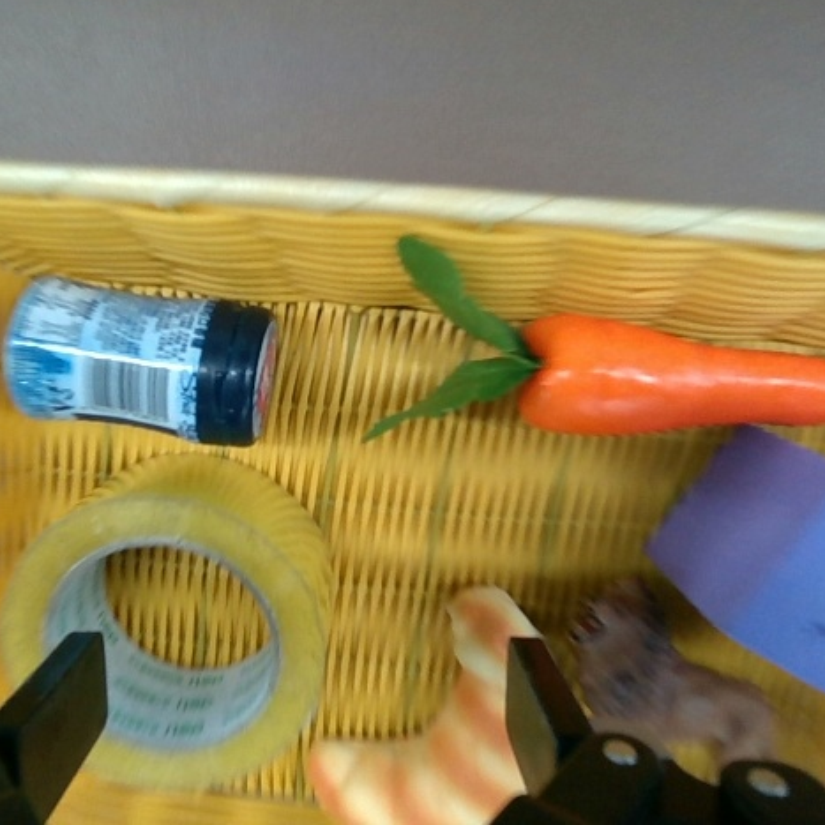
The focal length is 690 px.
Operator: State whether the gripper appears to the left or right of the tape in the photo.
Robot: right
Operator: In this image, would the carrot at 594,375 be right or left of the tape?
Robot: right
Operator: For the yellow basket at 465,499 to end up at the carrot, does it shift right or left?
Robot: right
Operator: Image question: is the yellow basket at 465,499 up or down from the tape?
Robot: up
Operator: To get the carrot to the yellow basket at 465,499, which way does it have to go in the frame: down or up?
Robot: down
